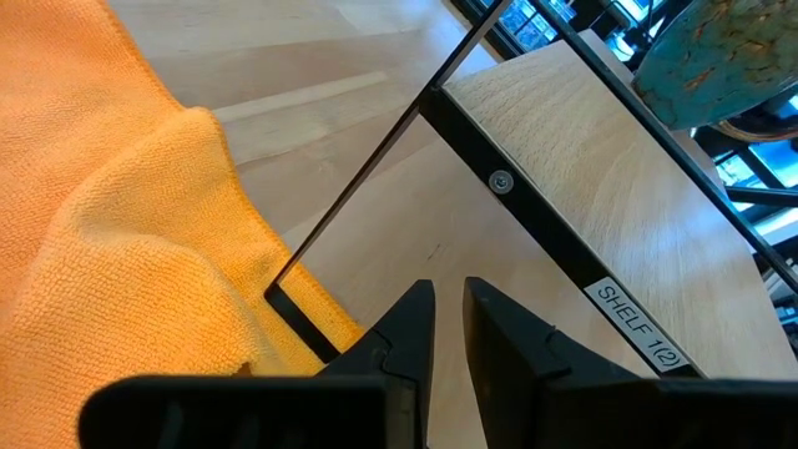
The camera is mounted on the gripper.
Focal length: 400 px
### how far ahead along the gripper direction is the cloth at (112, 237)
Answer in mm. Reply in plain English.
The forward distance from the fingertips along the gripper's axis to the cloth at (112, 237) is 60 millimetres.

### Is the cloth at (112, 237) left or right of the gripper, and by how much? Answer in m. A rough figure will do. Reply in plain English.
Compared with the fingertips, the cloth at (112, 237) sits off to the side by 0.13 metres left.

